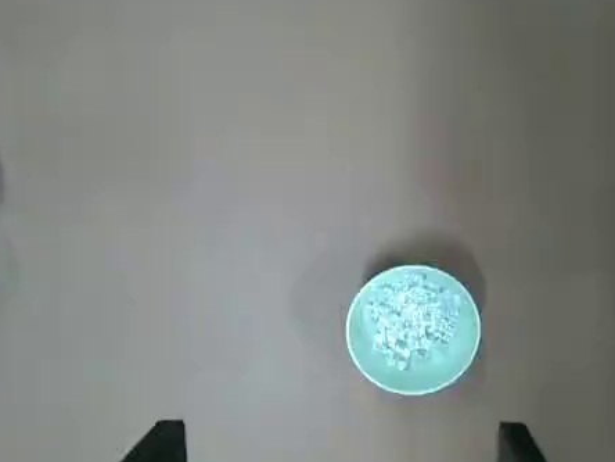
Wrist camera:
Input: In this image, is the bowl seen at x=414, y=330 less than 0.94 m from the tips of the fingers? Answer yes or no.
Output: Yes.
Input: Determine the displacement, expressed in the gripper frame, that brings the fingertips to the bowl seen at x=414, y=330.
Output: 0.045 m right, 0.081 m down, 0.410 m forward.
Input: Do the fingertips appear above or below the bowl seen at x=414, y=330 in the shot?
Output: Below.
